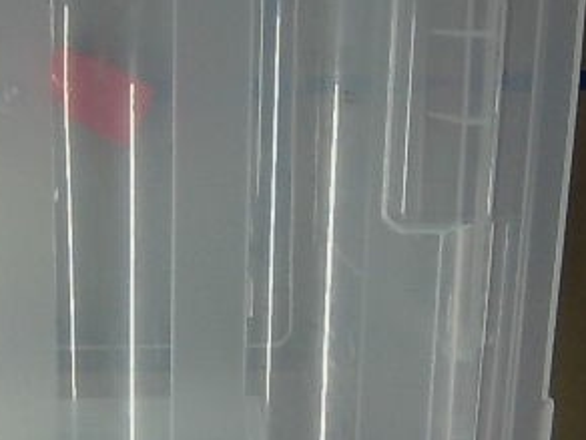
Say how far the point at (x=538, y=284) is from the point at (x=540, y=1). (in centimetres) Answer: 9 centimetres
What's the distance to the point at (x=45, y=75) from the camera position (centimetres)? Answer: 30 centimetres
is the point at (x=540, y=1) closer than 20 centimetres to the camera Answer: Nope
